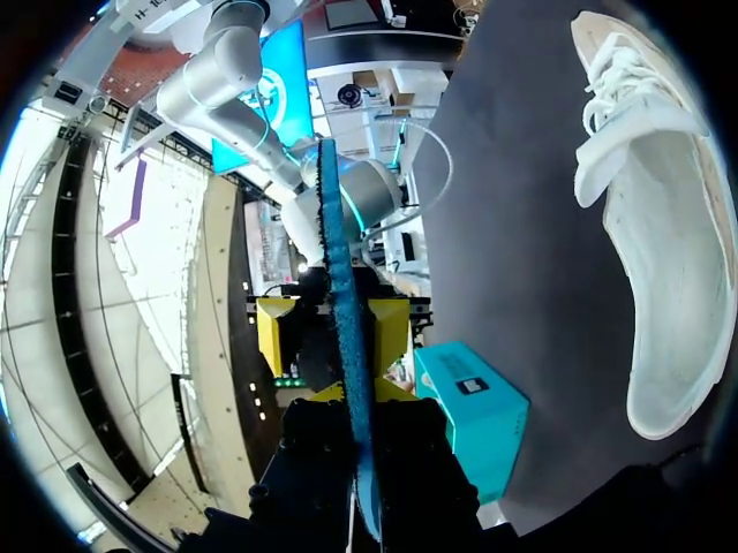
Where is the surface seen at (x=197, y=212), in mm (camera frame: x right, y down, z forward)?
(-3971, -1649, 4576)

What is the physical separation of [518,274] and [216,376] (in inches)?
244.25

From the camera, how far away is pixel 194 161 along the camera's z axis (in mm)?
3980

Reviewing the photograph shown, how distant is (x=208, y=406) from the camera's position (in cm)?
432.0

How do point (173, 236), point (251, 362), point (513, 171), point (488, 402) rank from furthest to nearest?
point (251, 362) > point (173, 236) > point (488, 402) > point (513, 171)

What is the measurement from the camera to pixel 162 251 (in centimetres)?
370.8

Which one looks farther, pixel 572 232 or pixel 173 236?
pixel 173 236

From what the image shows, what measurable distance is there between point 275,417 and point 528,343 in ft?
24.870

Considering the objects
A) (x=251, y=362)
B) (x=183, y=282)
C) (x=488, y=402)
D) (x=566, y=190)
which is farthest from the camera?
(x=251, y=362)

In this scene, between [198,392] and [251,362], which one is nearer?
[198,392]

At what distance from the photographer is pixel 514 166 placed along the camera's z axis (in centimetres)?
28.5

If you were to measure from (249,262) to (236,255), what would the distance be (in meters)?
0.437

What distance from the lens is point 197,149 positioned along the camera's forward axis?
3573mm

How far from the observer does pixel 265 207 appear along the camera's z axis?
5.879 metres

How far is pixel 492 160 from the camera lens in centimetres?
34.1

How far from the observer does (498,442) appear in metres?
0.306

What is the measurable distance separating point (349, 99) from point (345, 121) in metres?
1.175

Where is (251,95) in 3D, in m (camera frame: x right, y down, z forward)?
(-0.670, -1.099, 0.993)

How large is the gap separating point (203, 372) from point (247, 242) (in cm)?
358.8

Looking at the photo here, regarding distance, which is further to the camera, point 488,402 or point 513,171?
point 488,402

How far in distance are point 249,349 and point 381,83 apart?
6.379 meters

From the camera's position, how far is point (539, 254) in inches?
10.84

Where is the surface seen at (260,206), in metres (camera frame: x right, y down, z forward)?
(-2.838, -2.021, 5.857)
